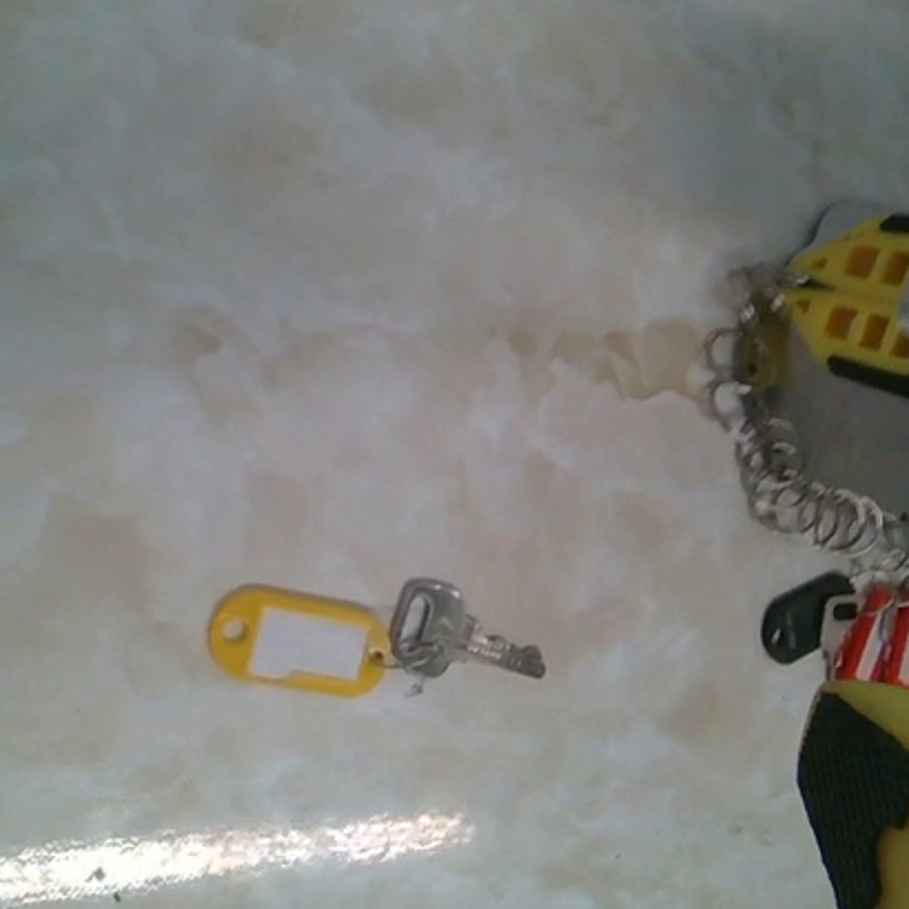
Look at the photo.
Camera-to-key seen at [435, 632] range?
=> 23.8 centimetres
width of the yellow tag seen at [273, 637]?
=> 2.4 centimetres
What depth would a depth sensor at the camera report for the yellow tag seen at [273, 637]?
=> 21.7 centimetres
